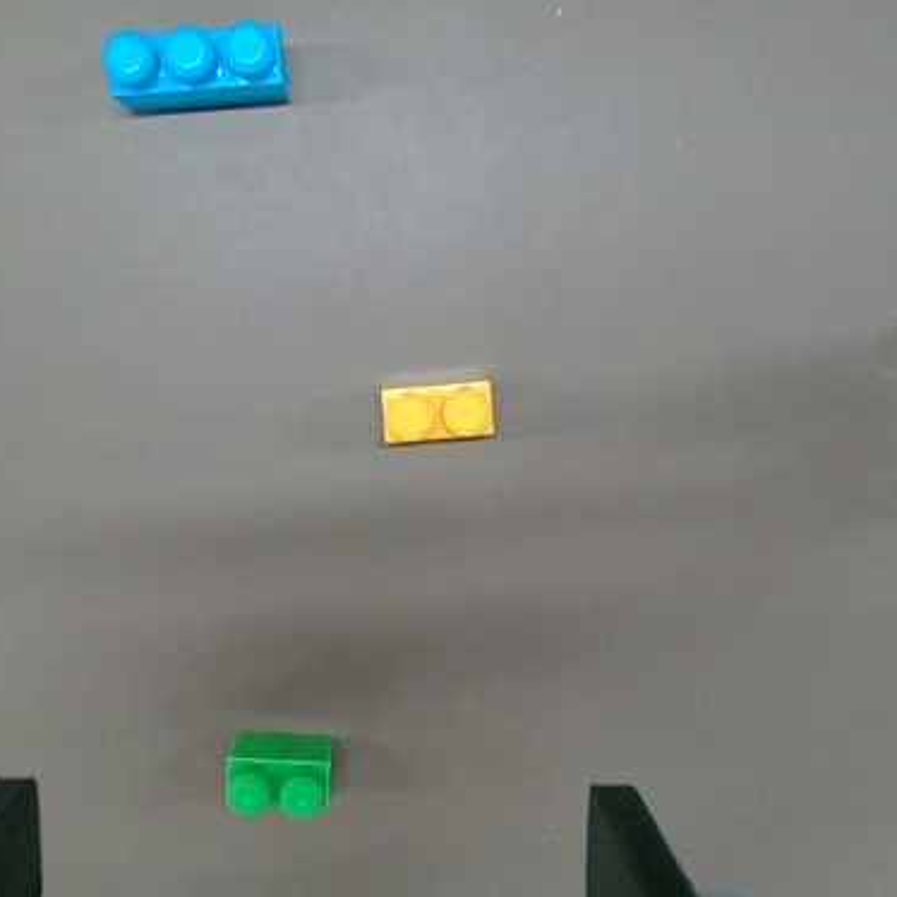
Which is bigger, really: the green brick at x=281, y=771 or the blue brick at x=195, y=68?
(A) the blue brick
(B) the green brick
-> A
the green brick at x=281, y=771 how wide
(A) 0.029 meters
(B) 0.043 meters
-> B
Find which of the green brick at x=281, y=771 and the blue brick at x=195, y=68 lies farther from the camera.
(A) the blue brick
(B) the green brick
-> B
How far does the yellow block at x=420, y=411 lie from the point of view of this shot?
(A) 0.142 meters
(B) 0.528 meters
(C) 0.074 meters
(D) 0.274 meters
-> B
